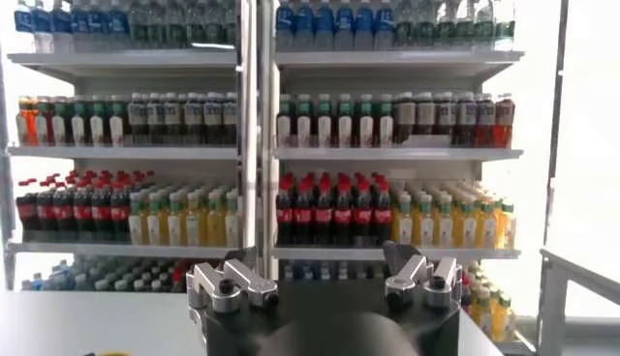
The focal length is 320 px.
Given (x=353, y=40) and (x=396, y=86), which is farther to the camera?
(x=396, y=86)

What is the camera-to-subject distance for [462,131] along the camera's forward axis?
3.653ft

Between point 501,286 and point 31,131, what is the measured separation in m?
1.79

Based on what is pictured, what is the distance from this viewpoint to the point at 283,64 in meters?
1.13

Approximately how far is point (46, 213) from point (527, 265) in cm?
196.0

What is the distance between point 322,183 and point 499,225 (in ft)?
2.08

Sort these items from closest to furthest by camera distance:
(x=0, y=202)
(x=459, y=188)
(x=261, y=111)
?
(x=261, y=111)
(x=459, y=188)
(x=0, y=202)

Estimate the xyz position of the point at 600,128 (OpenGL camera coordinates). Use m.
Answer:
(1.290, 0.231, -1.417)

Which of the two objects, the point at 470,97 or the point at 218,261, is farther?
the point at 218,261

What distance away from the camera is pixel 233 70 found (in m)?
1.22

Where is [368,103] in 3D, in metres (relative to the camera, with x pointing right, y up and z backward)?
(0.195, 0.268, -1.125)

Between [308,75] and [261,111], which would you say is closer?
[261,111]

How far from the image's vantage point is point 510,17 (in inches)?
44.18

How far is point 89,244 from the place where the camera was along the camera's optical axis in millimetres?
1126

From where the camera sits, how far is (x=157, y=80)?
54.37 inches

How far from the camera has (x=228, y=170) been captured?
4.736 feet

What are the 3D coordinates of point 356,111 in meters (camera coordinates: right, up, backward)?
(0.156, 0.243, -1.141)

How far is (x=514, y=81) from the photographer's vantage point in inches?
55.21

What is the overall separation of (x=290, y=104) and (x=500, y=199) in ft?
2.66

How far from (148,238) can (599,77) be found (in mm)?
1990

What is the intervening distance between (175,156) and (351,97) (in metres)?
0.66

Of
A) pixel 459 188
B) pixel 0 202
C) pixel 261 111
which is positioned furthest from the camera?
pixel 0 202

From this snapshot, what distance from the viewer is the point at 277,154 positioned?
1.10 meters
